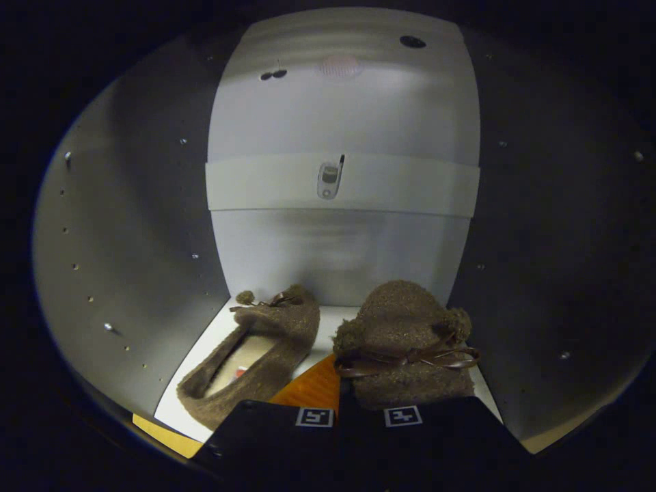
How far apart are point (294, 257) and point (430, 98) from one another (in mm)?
266

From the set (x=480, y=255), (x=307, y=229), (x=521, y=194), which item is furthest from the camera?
(x=307, y=229)

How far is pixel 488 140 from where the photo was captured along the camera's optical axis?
0.516 feet

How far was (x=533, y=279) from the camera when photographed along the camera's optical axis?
0.115 meters

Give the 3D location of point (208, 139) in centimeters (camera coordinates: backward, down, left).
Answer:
(-23.2, -16.0, 16.3)

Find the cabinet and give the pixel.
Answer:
[123,273]

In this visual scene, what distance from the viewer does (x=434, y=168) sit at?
7.88 inches

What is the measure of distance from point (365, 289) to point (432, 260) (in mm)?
94

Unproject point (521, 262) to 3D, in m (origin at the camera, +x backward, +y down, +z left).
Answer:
(-0.131, 0.013, -0.155)

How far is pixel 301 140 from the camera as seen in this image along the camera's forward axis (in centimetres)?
21.4

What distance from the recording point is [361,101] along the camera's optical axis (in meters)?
0.184

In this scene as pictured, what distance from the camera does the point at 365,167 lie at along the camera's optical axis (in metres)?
0.214

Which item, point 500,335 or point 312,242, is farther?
point 312,242

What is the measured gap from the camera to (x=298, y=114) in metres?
0.202

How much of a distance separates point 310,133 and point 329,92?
0.059 meters

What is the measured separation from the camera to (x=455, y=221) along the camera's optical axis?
22.1cm

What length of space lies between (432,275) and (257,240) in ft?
0.745
